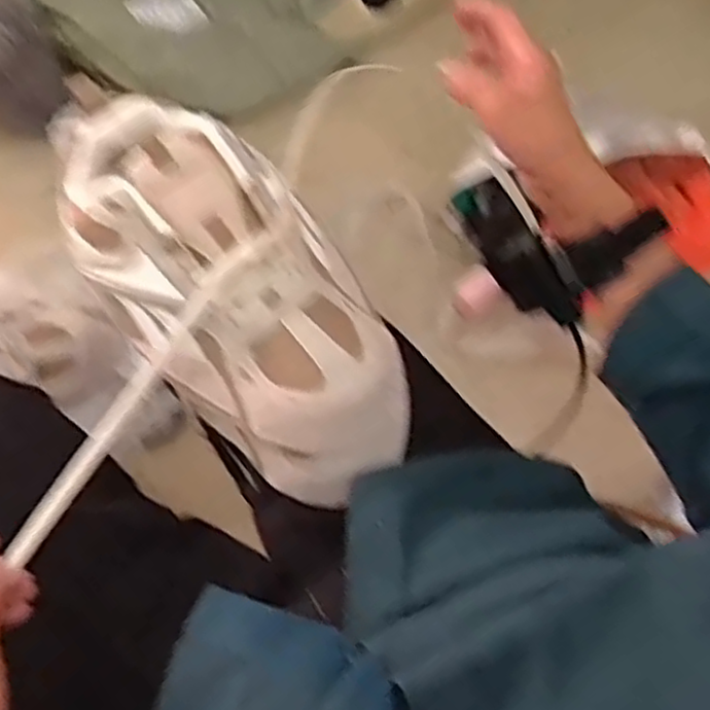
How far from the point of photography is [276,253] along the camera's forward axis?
0.453 metres

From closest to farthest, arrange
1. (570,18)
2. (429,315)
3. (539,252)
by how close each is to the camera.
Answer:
(539,252), (429,315), (570,18)

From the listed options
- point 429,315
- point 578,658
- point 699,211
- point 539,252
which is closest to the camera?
point 578,658

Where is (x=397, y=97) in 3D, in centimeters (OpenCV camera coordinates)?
(5.9, -35.6, 103.1)

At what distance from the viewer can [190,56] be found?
1.064 m

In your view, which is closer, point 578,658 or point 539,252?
point 578,658

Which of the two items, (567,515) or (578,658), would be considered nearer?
(578,658)

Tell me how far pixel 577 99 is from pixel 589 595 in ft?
2.347

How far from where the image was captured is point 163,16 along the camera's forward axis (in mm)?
1093

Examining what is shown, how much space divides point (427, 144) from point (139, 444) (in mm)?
553

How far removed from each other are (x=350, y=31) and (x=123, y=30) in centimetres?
33.3

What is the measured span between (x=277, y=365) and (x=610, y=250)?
216 mm

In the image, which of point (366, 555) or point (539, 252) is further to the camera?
point (539, 252)

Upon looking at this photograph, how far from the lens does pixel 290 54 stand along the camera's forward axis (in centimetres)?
108.8

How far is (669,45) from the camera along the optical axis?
1.160 m

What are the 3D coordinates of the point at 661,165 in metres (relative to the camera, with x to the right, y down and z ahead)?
(0.347, -0.215, 0.846)

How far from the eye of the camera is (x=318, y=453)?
0.448 meters

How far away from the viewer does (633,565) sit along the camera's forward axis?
349 millimetres

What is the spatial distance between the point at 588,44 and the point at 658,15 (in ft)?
0.372

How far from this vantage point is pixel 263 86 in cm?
109.5

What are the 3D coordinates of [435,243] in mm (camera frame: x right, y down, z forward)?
(111, -153, 1023)

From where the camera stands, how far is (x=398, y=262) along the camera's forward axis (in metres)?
1.022

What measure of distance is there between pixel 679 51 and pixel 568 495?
96.0 centimetres
